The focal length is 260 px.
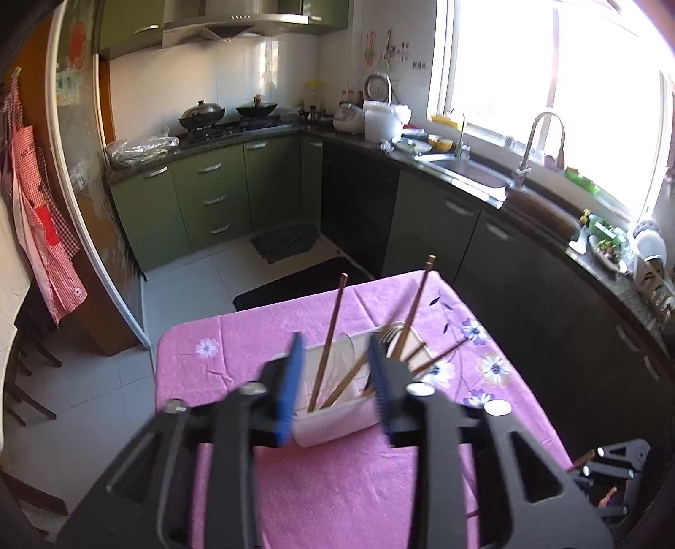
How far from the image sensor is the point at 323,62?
5.467 feet

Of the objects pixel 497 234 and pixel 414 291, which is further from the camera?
pixel 497 234

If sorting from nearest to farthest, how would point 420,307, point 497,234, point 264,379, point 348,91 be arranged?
point 264,379 → point 420,307 → point 497,234 → point 348,91

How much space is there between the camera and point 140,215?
1.233 m

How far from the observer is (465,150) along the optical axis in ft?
3.751

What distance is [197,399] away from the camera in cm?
32.1

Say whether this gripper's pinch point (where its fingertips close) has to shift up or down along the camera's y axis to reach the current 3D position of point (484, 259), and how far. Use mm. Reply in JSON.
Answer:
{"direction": "up", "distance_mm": 98}

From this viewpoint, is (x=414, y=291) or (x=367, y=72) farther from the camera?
(x=367, y=72)

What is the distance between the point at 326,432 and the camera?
24.9 centimetres

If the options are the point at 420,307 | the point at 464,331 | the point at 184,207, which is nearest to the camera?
the point at 464,331

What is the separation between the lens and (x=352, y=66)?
1.490m

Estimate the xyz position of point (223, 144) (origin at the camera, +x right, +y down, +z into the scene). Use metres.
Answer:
(-0.666, -0.799, 1.313)

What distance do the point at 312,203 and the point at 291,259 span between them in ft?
1.392

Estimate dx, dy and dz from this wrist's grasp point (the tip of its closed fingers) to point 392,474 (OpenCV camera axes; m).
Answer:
(0.076, 0.222, 0.129)

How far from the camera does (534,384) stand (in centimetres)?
75.9

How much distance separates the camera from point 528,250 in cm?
66.8

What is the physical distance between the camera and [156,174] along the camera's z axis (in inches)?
45.49

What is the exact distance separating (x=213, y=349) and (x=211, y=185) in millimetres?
1374

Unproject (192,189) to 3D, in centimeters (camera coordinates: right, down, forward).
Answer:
(-87.5, -53.8, 136.6)

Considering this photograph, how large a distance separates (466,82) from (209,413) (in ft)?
5.945

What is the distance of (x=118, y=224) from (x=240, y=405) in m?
1.733

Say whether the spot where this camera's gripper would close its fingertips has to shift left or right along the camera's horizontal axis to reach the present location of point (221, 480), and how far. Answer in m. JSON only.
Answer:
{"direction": "left", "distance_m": 0.027}

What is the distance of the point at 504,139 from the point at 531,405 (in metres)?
1.372

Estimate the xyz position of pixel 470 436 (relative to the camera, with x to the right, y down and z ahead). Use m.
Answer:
(0.045, 0.052, 0.065)

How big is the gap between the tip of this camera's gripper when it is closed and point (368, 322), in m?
0.334

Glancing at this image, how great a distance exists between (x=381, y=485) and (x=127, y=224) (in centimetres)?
174.4

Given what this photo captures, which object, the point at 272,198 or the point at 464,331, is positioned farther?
the point at 272,198
